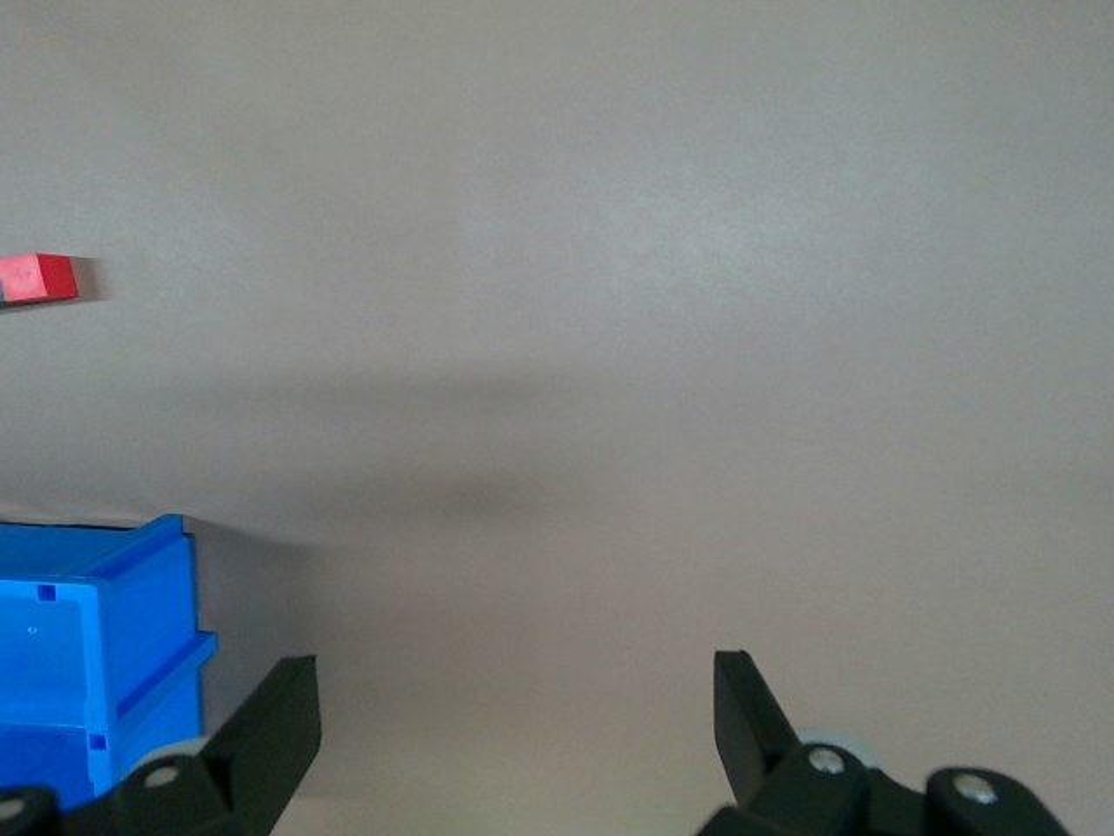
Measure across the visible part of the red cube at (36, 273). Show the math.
Actual size ≈ 3.9 cm
Edge pixels: (34, 252), (40, 301)
Size in pixels = √((40 - 34)² + (301 - 252)²) = 49 px
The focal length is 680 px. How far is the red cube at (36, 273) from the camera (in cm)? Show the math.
Depth = focal length · actual size / size in pixels = 680 · 3.9 / 49 = 54.1 cm
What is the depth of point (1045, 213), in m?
0.532
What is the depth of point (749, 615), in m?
0.608
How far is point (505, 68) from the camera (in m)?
0.530
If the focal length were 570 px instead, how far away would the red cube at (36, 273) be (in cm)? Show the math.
Depth = focal length · actual size / size in pixels = 570 · 3.9 / 49 = 45.4 cm
